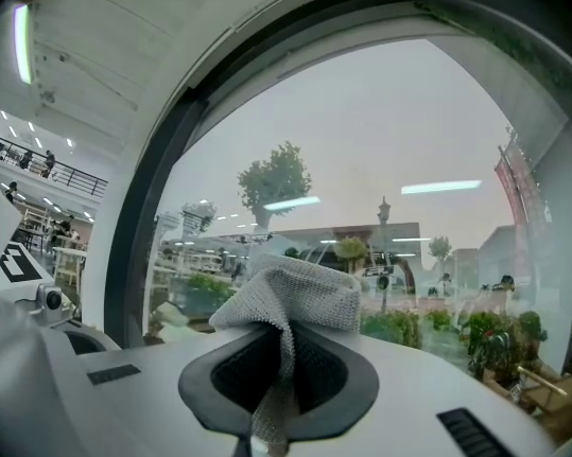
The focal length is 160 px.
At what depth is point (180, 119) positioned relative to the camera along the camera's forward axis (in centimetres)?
99.7

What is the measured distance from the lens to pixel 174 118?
96.0cm

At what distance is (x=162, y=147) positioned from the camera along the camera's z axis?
35.34 inches

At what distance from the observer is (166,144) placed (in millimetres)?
915

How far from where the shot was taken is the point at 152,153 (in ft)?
2.762

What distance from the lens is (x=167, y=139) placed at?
36.28 inches
